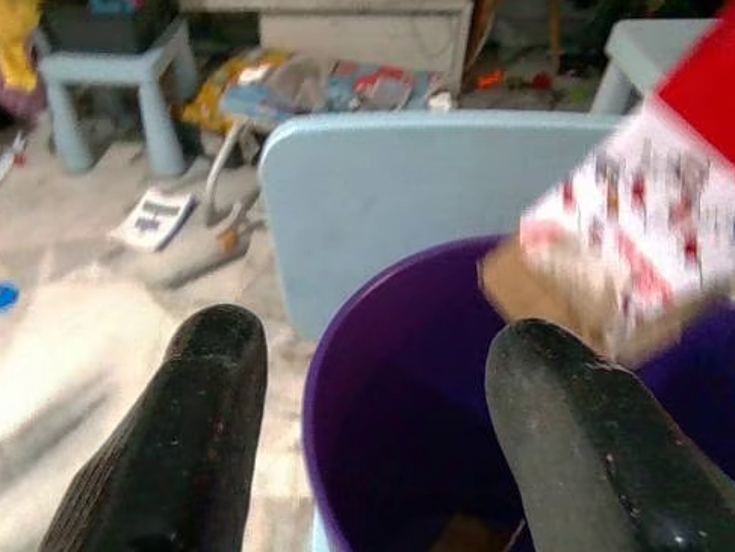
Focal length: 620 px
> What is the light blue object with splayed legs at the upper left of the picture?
It is a small stool or table.
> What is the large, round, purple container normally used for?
Holding waste or other items
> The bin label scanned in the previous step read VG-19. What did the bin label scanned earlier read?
VG-19
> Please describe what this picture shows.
Two dark gripper fingers are positioned by a deep purple bin, with a blurred red, white and brown object above it and a cluttered floor with light blue furniture behind.
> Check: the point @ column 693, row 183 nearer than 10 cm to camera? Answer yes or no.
no
